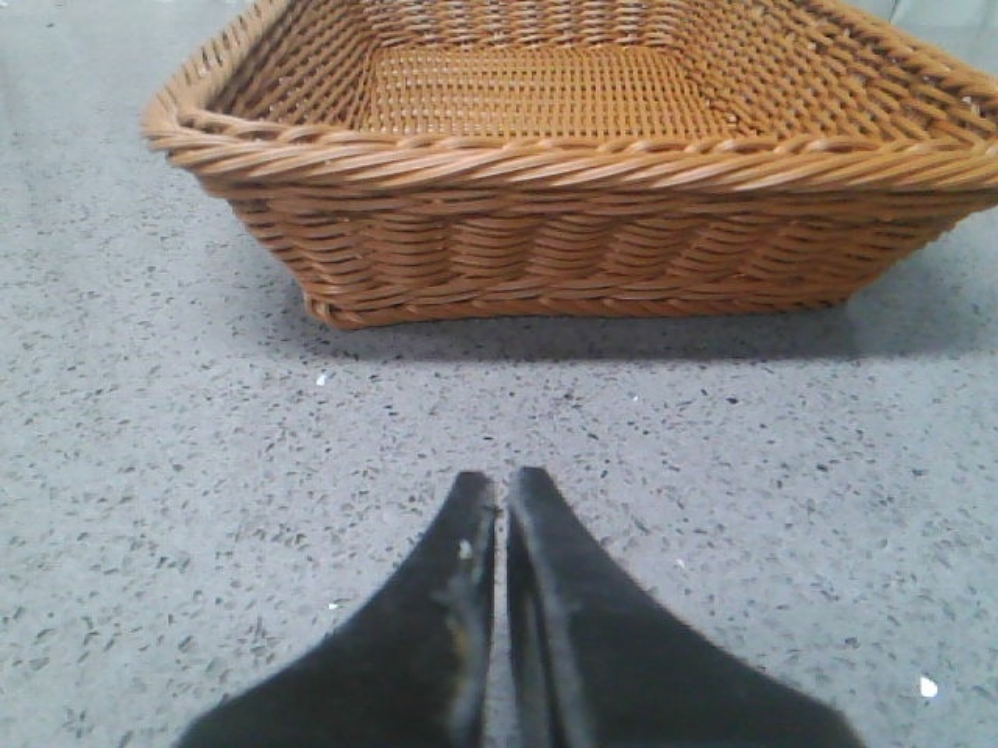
the brown wicker basket at (593,234) L-R distance from jaws: 27 mm to the right
vertical aim offset for the brown wicker basket at (593,234), gripper frame: 27 mm up
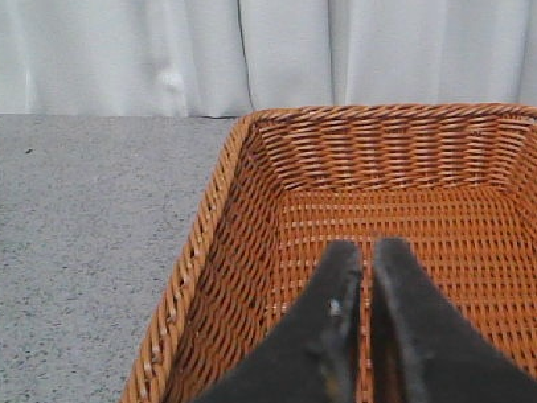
the brown basket at (273,172) L-R distance from jaws: 62 mm to the left
